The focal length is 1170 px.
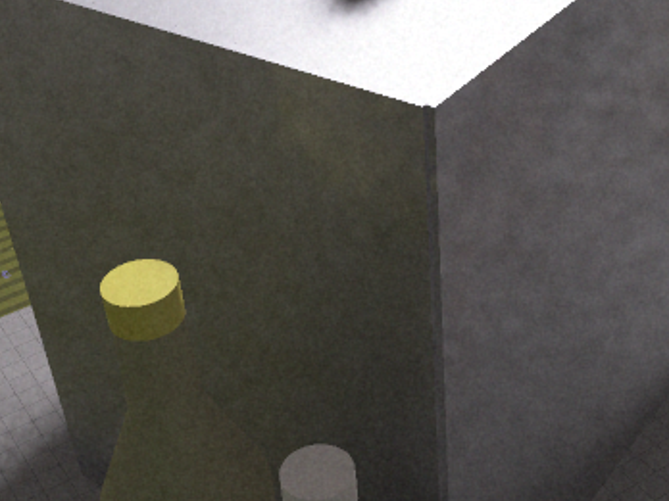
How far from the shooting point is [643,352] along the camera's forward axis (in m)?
0.727

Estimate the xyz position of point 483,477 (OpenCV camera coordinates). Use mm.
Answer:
(74, 112, 577)

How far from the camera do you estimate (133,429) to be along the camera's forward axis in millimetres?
487

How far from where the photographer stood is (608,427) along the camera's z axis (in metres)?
0.717

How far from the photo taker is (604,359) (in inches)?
26.44

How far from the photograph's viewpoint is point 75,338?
696 millimetres

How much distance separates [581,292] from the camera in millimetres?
608

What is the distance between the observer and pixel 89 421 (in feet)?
2.438

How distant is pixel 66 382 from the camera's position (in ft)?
2.411

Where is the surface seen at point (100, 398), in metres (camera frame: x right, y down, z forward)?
(-0.141, 0.089, 0.716)

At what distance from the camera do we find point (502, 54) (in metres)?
0.458
